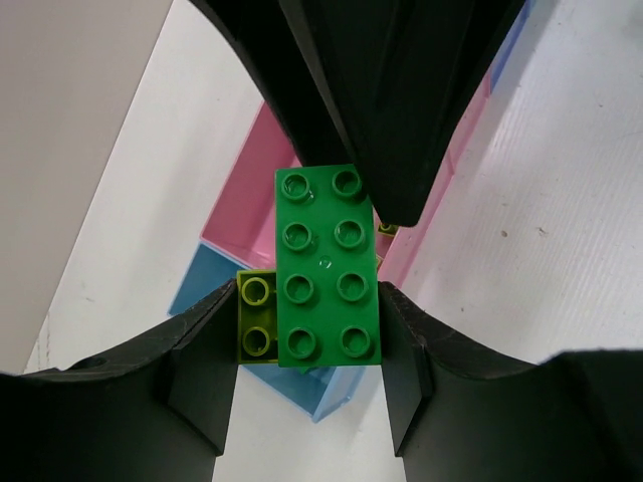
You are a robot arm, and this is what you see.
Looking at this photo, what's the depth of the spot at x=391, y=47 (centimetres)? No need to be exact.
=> 9 cm
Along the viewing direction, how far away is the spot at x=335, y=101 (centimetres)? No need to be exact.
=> 10 cm
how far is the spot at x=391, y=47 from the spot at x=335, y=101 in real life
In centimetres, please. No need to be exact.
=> 2 cm
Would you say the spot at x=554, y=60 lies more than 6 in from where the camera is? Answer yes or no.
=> Yes
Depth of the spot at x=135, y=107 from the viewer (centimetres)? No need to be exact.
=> 52 cm
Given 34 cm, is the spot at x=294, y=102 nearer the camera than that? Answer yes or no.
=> Yes
